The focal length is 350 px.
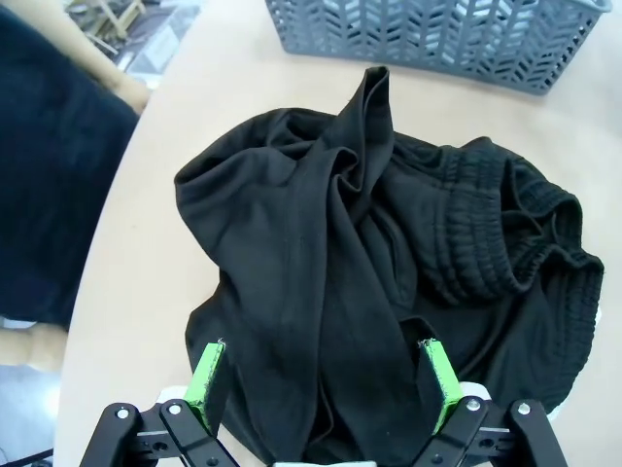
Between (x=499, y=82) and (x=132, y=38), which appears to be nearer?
(x=499, y=82)

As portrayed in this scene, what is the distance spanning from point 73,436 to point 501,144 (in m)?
0.471

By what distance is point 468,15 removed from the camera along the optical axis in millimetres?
218

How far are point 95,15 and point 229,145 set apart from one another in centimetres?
239.5

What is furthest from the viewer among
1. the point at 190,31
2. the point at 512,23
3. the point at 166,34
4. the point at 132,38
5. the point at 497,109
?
the point at 132,38

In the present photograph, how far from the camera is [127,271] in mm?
277

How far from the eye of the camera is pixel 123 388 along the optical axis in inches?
9.67

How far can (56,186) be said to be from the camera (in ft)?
1.096

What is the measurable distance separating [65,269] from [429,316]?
42.9cm

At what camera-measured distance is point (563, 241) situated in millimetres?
201

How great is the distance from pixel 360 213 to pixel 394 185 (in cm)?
2.7

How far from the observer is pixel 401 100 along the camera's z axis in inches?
11.38

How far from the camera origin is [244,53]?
1.093 ft

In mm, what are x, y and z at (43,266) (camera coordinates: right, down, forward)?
(-327, 42, 342)

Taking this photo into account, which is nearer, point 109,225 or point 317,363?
point 317,363

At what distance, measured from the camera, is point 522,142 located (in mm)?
263

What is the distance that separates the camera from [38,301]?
35.4 cm

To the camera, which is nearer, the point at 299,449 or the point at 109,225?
the point at 299,449

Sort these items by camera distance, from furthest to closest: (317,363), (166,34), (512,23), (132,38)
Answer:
(132,38)
(166,34)
(512,23)
(317,363)

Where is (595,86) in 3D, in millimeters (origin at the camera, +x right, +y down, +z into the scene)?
(315, -161, 270)

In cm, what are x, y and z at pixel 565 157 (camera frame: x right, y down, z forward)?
(23.0, -6.7, 25.4)

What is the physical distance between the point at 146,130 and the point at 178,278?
0.527ft

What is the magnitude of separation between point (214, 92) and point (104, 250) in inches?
7.26
